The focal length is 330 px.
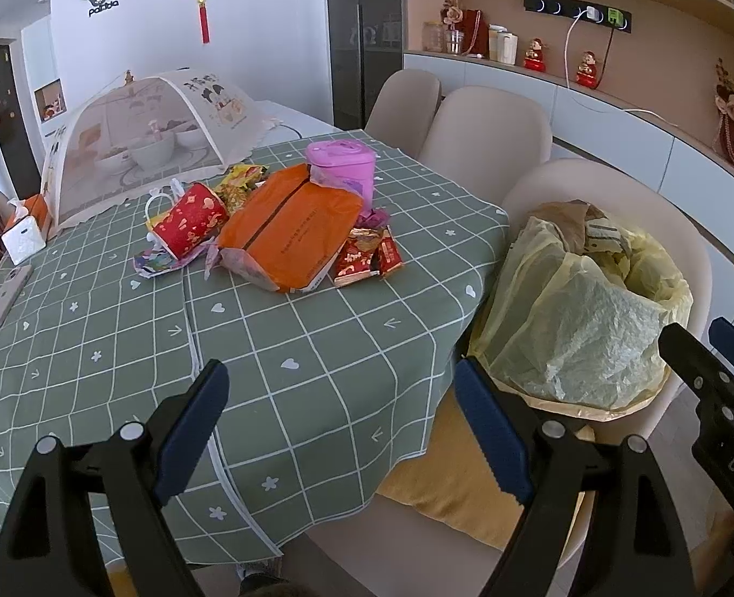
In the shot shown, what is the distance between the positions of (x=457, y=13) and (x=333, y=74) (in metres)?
1.030

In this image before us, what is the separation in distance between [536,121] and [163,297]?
3.265 feet

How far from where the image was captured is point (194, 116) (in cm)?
52.8

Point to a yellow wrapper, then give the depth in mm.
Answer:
(240, 184), 455 mm

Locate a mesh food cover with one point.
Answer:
(148, 139)

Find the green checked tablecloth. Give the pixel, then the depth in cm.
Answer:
(246, 343), 27.7 cm

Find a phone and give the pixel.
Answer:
(5,295)

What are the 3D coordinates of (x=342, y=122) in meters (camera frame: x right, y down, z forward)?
(-0.151, -1.196, 2.036)

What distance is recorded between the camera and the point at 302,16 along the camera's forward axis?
1.547 m

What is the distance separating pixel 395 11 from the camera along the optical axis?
1146mm

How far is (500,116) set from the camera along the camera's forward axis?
82.9cm

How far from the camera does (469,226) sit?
0.421m

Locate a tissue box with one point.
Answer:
(21, 238)

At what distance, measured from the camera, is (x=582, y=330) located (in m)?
0.259

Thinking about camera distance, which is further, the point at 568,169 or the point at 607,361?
the point at 568,169

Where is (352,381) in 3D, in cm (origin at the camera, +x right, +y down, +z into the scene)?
(-1.1, 6.5, 25.4)

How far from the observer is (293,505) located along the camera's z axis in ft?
0.742

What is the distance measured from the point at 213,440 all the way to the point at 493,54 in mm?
1551

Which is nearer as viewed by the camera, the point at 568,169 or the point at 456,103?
the point at 568,169

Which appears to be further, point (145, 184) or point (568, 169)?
point (145, 184)

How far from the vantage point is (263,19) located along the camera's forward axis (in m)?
1.451

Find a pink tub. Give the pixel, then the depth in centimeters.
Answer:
[340, 165], 36.9 centimeters

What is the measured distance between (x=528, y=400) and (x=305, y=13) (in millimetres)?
2373
